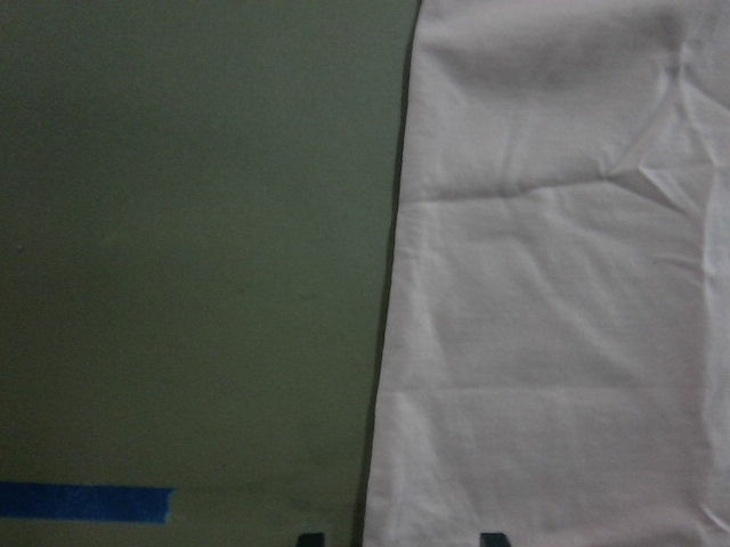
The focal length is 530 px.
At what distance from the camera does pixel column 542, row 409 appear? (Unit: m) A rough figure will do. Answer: ~0.17 metres
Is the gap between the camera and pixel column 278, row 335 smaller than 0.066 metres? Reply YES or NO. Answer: NO
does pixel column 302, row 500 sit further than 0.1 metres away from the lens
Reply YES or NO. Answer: YES
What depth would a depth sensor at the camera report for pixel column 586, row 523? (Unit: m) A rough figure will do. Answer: ~0.16 metres
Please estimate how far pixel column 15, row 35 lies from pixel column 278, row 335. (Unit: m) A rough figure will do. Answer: ~0.13 metres
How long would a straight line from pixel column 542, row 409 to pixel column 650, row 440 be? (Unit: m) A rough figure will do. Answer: ~0.04 metres
